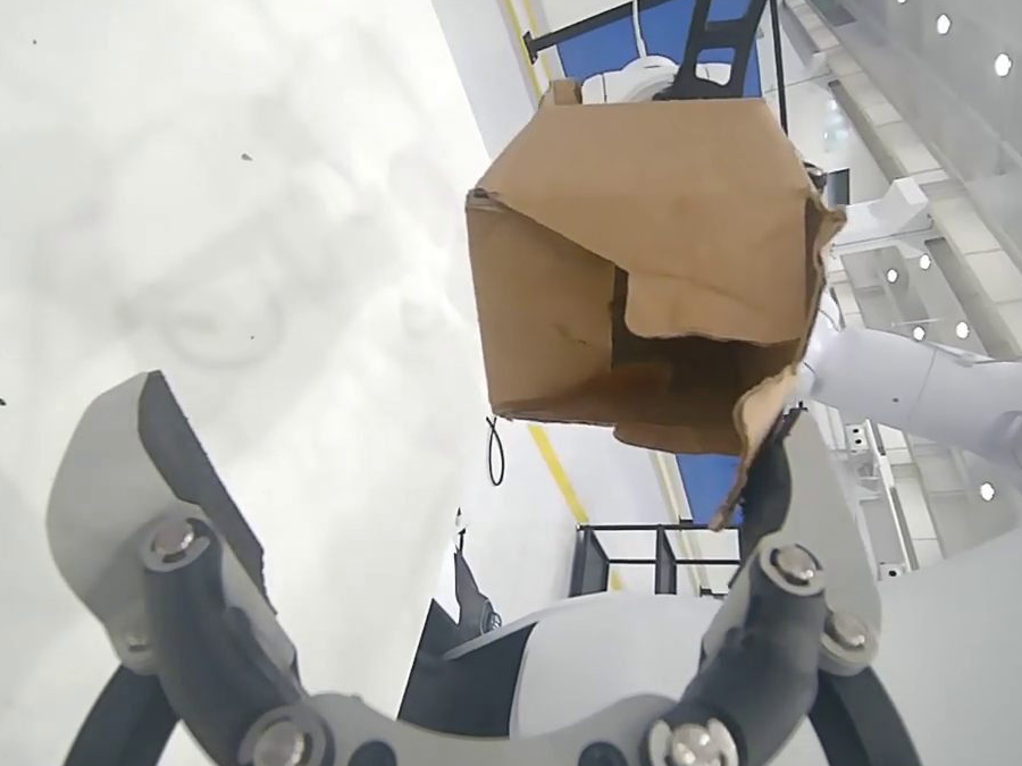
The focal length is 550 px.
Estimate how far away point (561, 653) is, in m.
0.542
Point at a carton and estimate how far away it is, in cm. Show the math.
Pixel: (664, 230)
Edge pixels: (465, 217), (818, 303)
Size in pixels = sqrt((818 - 465)^2 + (303 - 217)^2) = 363 px
Actual size: about 8.6 cm
Distance from the camera = focal length * actual size / size in pixels = 550 * 8.6 / 363 = 13.0 cm
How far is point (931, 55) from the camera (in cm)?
498.1
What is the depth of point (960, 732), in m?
0.317
